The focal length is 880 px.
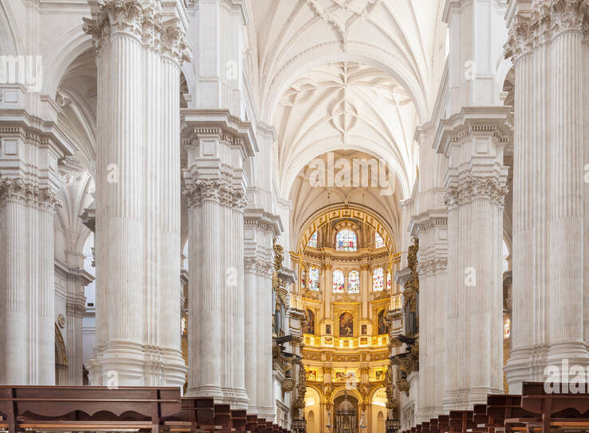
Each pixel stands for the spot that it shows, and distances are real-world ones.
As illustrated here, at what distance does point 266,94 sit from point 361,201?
3010 centimetres

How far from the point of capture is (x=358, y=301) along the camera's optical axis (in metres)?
65.6

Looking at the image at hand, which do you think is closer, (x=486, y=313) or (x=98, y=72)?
(x=98, y=72)

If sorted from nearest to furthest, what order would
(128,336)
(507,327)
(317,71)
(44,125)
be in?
(128,336) → (44,125) → (317,71) → (507,327)

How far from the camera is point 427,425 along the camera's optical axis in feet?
70.2

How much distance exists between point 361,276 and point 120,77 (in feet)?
176

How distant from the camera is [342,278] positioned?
66.0m

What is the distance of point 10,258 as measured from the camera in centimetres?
2058

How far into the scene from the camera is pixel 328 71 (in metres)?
42.0

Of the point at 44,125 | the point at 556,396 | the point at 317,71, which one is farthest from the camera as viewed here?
the point at 317,71

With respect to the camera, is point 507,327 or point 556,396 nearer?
point 556,396

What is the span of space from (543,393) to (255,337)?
72.9ft

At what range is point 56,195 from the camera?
21.6 meters

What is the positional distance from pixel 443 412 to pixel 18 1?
1534 cm

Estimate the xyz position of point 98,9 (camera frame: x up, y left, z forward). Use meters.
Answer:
(3.10, 2.91, 13.42)

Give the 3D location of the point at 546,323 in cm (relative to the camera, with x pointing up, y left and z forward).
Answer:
(-164, -385, 1330)

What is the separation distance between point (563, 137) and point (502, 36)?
413 inches

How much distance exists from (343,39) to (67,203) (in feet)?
44.2

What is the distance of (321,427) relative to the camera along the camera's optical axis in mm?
63285

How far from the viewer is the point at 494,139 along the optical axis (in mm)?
22559

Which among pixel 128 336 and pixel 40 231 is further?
pixel 40 231

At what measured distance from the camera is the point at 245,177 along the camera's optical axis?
26.8 m

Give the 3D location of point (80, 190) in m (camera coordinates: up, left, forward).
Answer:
(1.13, 9.16, 38.71)
